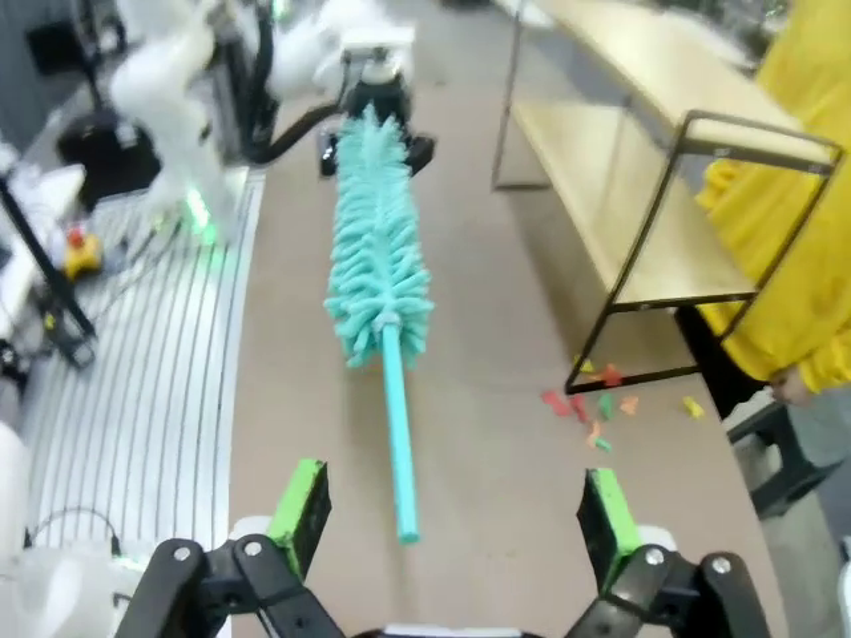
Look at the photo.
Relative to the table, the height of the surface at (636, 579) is 38 centimetres.
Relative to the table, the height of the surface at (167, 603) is 39 centimetres.
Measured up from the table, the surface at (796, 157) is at 34 centimetres.
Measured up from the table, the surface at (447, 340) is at 0 centimetres.
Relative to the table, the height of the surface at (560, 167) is 16 centimetres.
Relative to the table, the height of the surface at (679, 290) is 16 centimetres.
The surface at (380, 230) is 23 centimetres above the table.
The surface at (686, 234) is 16 centimetres above the table.
